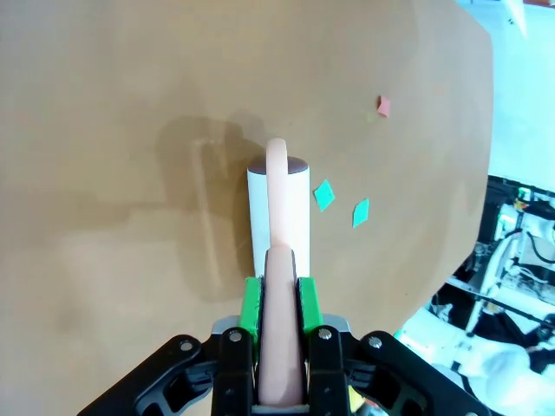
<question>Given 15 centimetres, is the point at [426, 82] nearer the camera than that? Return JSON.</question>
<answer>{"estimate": false}</answer>
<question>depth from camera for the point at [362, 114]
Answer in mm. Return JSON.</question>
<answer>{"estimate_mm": 293}</answer>
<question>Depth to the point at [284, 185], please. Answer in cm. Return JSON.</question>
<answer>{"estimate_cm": 15}</answer>
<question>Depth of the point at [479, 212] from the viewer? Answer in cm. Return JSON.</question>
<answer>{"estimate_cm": 71}</answer>
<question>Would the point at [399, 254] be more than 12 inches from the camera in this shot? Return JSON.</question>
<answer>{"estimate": true}</answer>
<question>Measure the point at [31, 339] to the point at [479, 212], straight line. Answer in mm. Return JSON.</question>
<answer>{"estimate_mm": 896}</answer>
